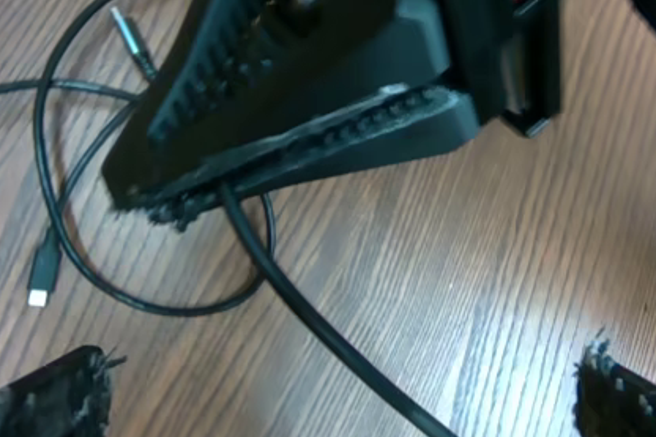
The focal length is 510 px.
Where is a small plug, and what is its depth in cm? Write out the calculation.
Pixel: (49, 251)
Edge pixels: (37, 307), (52, 229)
Apparent size = √((52 − 37)² + (307 − 229)²) = 79 px
Physical size ≈ 4.1 cm
Depth = focal length × physical size / apparent size = 510 × 4.1 / 79 = 26.5 cm
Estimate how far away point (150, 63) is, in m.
0.30
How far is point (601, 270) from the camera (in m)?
0.36
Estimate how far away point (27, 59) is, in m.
0.28
